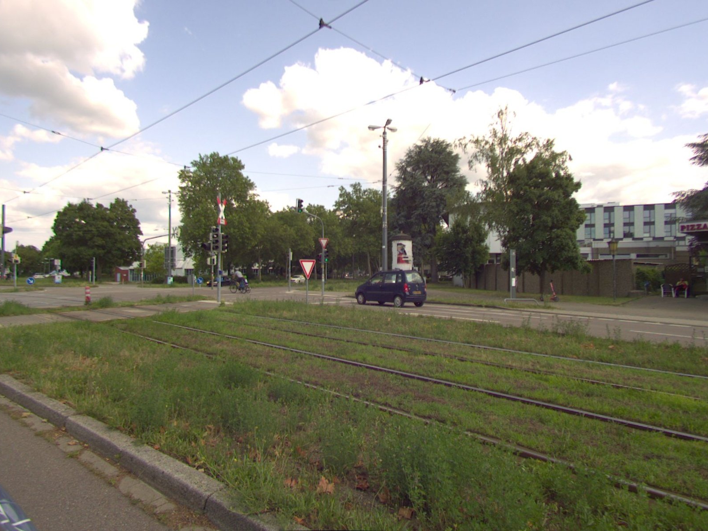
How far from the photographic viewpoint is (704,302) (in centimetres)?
2262

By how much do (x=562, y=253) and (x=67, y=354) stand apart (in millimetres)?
24797

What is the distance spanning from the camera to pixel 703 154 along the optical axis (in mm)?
45598

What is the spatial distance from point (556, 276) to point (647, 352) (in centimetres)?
2576

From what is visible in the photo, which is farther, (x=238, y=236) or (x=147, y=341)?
(x=238, y=236)

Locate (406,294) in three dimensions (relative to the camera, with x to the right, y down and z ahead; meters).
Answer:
(2.28, 1.24, 19.29)

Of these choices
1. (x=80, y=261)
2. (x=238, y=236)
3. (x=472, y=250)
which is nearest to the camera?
(x=472, y=250)

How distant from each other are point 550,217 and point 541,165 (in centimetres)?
552

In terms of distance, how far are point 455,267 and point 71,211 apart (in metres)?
56.3

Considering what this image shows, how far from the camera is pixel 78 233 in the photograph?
62012 millimetres

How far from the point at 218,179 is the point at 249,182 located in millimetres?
4591

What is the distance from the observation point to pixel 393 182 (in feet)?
180

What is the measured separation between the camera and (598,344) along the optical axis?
8747 millimetres

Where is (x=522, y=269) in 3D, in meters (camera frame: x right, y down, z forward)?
(10.74, 0.24, 28.65)

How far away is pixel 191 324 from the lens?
12.4 m

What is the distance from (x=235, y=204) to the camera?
62.8m

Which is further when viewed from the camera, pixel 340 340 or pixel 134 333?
pixel 134 333

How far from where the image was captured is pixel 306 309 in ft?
48.2

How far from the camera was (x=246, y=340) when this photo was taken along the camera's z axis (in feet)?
32.5

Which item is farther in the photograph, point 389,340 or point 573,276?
point 573,276

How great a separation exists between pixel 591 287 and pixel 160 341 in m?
28.1

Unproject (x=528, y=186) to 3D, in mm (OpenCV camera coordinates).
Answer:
(10530, -4680, 27165)

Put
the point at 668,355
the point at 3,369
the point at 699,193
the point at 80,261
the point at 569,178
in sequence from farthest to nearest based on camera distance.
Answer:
the point at 80,261 → the point at 699,193 → the point at 569,178 → the point at 668,355 → the point at 3,369
